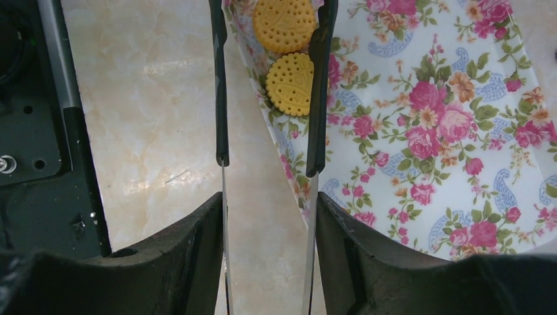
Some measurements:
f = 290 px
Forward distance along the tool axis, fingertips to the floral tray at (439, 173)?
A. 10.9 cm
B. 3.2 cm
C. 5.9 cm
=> C
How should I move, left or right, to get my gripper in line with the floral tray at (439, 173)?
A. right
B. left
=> A
